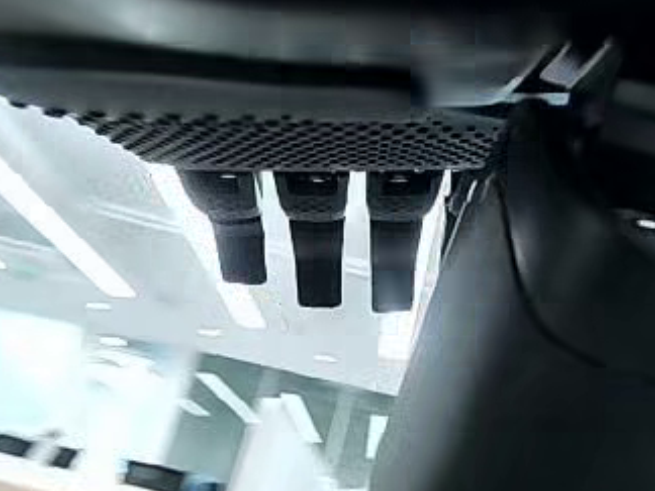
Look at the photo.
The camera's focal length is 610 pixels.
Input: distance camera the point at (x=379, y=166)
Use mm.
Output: 92
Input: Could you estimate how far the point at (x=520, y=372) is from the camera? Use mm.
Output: 58
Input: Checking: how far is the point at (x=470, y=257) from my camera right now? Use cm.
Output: 6
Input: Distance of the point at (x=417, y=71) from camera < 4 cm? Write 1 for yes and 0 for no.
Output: 0
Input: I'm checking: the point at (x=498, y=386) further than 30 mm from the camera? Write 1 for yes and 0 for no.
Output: 1
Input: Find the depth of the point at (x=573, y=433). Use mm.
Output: 58
